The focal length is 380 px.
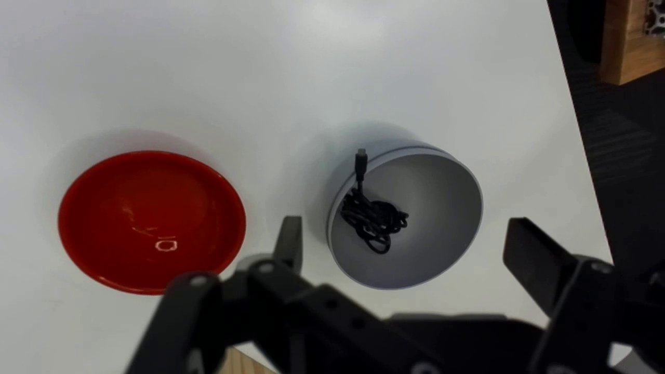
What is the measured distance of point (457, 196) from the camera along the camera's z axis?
432mm

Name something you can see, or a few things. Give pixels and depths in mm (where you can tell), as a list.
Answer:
- grey bowl (441,223): 460 mm
- cable (371,213)
- red bowl (150,223): 410 mm

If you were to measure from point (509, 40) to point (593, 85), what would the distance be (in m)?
1.185

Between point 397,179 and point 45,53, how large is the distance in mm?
361

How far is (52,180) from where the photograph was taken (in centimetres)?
37.1

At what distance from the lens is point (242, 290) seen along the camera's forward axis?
0.112 metres

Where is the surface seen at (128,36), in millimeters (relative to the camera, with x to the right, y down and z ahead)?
(-179, -133, 333)

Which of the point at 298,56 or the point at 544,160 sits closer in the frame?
the point at 298,56

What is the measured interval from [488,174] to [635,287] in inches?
16.10

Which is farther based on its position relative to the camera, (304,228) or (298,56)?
(304,228)

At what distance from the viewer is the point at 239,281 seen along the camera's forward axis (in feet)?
0.379

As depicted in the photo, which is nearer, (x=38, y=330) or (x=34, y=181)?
(x=34, y=181)

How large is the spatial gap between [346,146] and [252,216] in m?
0.136

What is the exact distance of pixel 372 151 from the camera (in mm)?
445

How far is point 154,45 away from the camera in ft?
1.118

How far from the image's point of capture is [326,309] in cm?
8.9

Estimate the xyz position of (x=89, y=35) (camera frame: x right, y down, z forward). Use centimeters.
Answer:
(-20.8, -13.1, 32.5)

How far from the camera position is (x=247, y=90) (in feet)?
1.241
